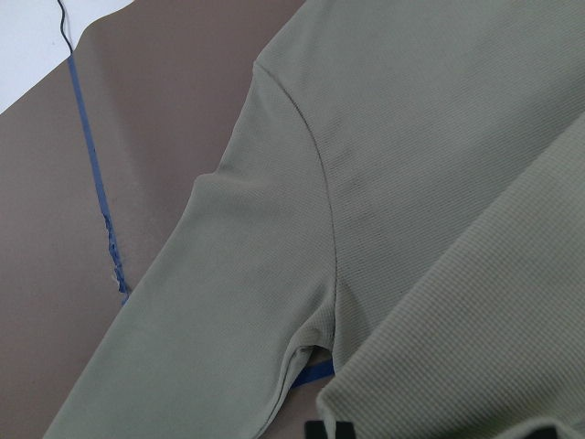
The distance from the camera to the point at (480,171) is 10.5 inches.
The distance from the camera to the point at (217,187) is 14.0 inches.
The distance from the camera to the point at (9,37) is 27.9 inches.
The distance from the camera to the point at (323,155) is 12.5 inches.
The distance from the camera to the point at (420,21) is 11.8 inches.
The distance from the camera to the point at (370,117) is 12.0 inches.
